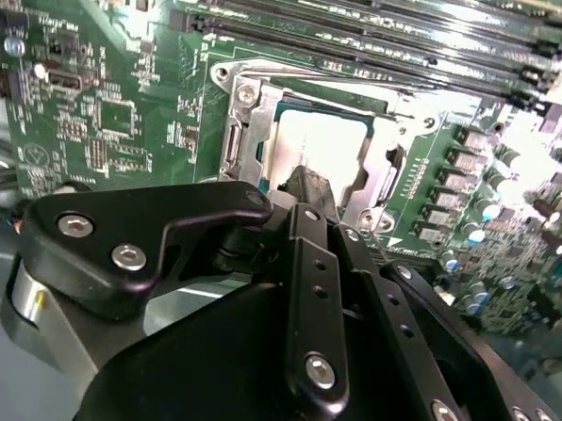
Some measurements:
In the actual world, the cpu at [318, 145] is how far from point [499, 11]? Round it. 0.09 meters
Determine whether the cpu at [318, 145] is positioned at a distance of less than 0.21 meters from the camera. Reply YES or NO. YES
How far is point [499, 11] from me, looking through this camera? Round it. 0.14 meters
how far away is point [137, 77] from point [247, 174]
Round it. 0.06 meters
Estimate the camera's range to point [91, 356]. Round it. 0.06 meters
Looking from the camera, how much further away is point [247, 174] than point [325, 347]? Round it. 0.11 meters
